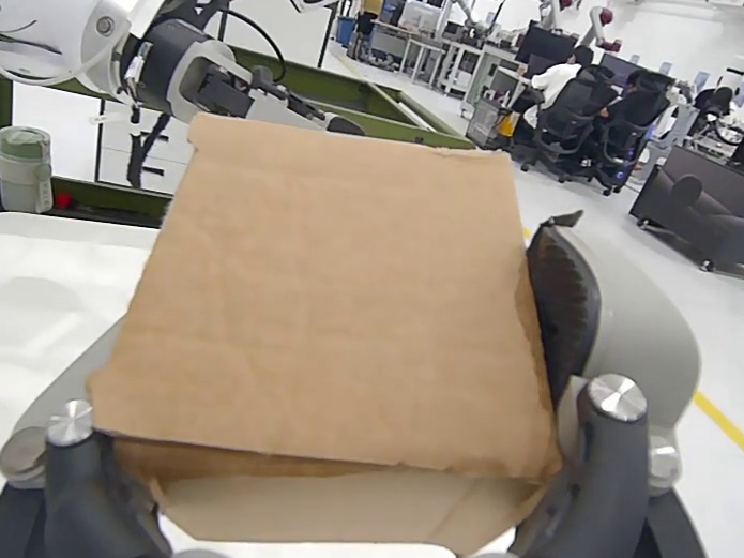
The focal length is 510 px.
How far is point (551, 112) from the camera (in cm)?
421.1
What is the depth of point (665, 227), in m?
3.641
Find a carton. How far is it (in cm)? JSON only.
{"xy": [325, 362], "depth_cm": 8.9}
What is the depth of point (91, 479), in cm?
7.5
